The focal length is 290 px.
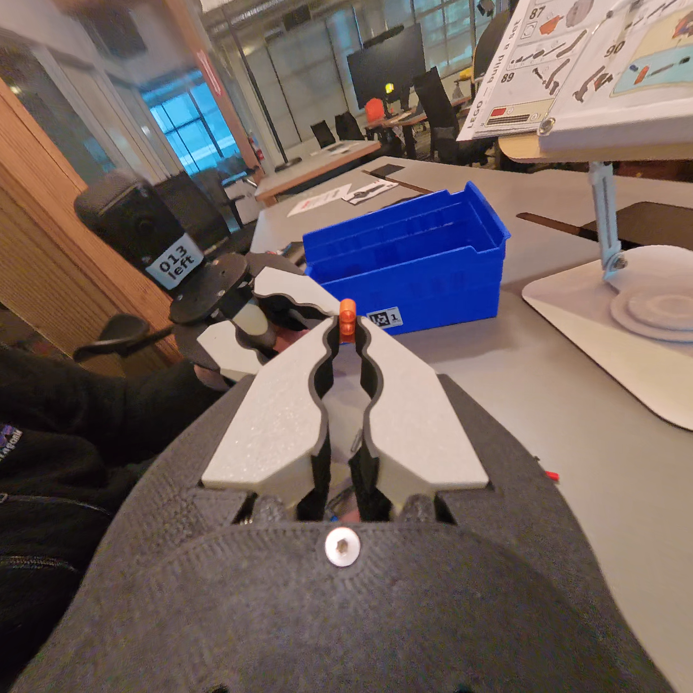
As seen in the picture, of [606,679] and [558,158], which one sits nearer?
[606,679]

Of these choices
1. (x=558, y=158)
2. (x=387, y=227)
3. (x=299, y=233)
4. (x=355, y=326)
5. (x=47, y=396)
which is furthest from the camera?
(x=299, y=233)

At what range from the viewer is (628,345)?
0.850 feet

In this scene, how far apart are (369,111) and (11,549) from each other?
6.35m

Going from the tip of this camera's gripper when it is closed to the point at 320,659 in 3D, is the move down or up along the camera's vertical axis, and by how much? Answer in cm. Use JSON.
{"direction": "down", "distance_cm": 5.6}

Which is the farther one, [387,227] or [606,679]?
[387,227]

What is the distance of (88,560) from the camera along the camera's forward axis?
0.24 meters

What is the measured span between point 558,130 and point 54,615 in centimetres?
51.1

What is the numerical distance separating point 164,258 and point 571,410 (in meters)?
0.34

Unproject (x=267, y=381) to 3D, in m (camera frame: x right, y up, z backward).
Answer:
(-0.025, -0.011, -0.091)

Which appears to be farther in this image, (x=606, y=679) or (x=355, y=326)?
(x=355, y=326)

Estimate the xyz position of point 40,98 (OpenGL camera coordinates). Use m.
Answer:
(-2.922, 2.370, -2.781)

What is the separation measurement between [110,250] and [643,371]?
777 mm

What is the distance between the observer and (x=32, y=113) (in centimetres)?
268.0

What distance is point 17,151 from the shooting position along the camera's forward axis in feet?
1.45

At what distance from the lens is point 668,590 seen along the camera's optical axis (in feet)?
0.50

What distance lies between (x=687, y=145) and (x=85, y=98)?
508.4 cm

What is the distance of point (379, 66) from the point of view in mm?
4807

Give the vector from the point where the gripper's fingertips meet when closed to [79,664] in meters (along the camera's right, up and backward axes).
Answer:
(-0.035, -0.056, 0.114)

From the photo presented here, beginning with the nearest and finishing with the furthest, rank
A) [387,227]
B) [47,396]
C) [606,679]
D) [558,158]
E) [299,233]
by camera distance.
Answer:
[606,679] < [558,158] < [47,396] < [387,227] < [299,233]

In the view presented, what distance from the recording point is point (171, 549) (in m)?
0.05

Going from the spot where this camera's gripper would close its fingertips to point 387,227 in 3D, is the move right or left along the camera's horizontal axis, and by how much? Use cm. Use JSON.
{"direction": "right", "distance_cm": 6.7}

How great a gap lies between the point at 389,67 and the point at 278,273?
6.51 metres

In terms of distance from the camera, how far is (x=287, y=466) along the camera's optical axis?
0.07 metres

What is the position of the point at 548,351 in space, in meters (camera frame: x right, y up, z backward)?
(0.200, -0.005, -0.288)

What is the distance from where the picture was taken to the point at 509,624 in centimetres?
4.1

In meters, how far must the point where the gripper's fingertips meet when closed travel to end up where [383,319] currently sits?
0.22
